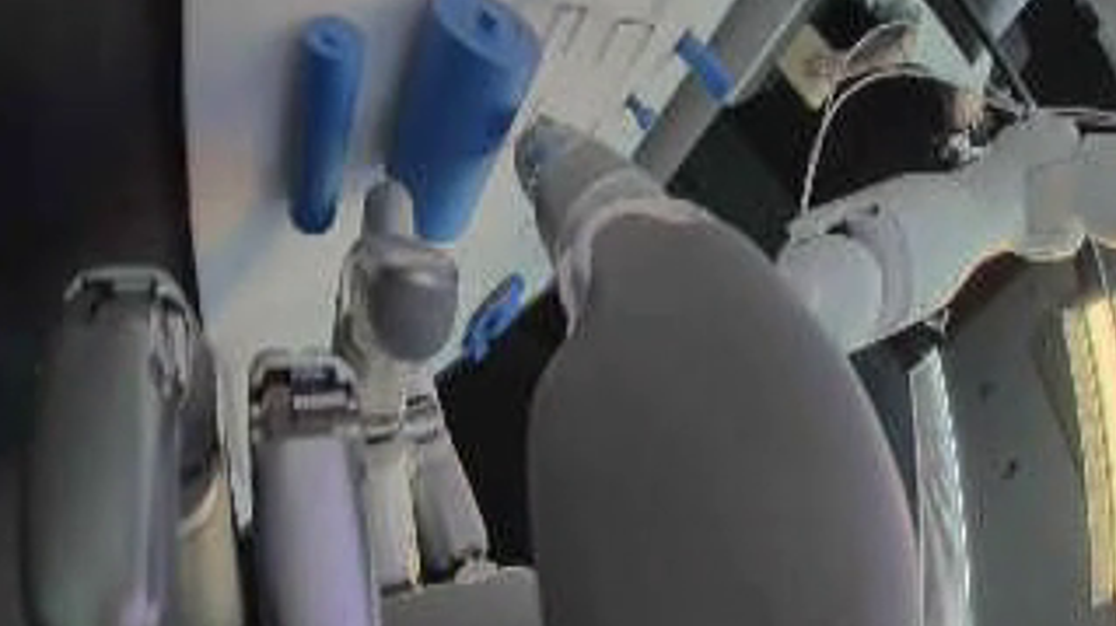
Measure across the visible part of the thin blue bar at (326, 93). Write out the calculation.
True size ≈ 4.8 cm
Endpoints: (309, 232), (336, 17)
Apparent size = sqrt((336 - 309)^2 + (232 - 17)^2) = 217 px
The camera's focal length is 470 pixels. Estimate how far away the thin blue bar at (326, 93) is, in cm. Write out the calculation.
Depth = focal length * true size / apparent size = 470 * 4.8 / 217 = 10.4 cm
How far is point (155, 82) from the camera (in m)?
0.081
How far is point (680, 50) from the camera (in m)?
0.267
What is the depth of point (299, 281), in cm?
16.3
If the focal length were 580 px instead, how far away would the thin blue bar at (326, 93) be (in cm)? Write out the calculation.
Depth = focal length * true size / apparent size = 580 * 4.8 / 217 = 12.8 cm
